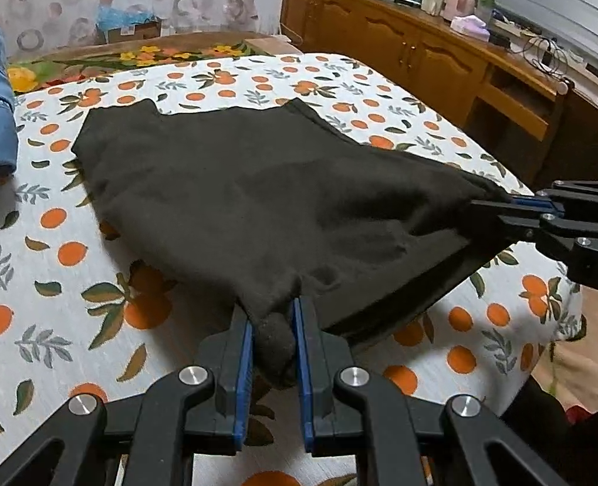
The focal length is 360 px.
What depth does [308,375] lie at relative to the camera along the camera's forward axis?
7.7 centimetres

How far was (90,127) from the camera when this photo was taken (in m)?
0.266

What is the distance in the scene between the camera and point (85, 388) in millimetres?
149

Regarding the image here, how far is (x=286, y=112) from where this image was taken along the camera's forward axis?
0.328 metres

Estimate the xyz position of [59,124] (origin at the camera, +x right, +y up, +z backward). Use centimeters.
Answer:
(-23.9, 11.6, -29.0)

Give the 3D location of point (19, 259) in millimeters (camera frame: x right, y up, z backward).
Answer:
(-182, -14, -185)

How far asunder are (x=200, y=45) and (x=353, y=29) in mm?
830

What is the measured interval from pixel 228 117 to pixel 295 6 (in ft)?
7.027

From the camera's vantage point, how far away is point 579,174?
65.5 centimetres

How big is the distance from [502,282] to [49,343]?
0.998 ft

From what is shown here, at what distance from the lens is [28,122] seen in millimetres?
283

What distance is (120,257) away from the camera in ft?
0.675

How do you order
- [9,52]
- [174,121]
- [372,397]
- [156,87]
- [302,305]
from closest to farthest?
[372,397] < [302,305] < [174,121] < [156,87] < [9,52]

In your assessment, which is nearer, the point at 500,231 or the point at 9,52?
the point at 500,231

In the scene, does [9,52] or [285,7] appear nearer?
[9,52]

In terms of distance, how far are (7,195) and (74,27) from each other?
1.959 meters

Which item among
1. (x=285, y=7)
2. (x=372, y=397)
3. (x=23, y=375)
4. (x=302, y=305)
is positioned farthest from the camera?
(x=285, y=7)

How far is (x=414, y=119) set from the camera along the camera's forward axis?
0.400 meters

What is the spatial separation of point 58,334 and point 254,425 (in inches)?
4.57

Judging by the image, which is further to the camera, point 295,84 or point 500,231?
point 295,84

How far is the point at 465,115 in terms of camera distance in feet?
4.149

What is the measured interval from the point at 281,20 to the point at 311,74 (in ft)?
6.848

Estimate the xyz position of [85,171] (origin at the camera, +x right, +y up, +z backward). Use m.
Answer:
(-0.164, 0.054, -0.240)
